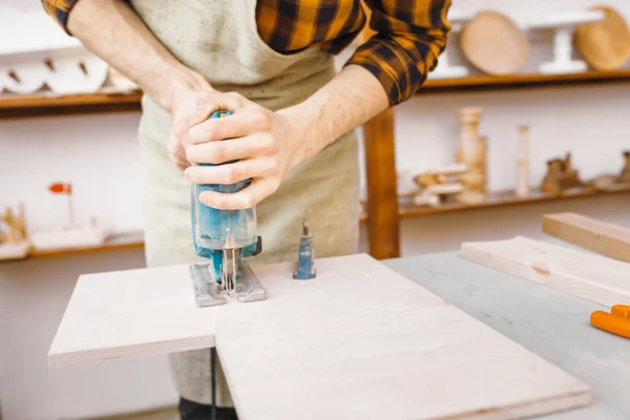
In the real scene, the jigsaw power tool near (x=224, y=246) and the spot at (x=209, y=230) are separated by 0.02 meters, point to point.
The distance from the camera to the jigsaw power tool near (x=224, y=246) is 1.03 meters.
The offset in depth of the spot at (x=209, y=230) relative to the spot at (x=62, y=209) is -0.86 meters.
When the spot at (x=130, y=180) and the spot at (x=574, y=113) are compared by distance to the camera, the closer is the spot at (x=130, y=180).
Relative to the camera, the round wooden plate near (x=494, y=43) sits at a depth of 2.01 meters.
